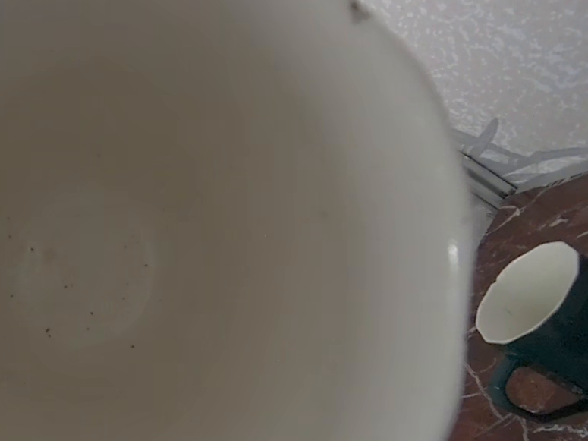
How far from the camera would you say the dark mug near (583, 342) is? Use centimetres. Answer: 41.8
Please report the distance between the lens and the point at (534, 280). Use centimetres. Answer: 46.8
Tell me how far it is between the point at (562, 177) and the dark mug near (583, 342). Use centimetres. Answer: 40.8
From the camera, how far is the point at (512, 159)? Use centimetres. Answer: 83.2
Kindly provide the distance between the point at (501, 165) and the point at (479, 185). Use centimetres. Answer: 3.7
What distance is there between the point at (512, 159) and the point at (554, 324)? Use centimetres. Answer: 45.4
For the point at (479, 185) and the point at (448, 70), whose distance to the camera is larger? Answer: point at (479, 185)
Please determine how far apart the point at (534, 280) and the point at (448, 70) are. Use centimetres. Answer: 35.0
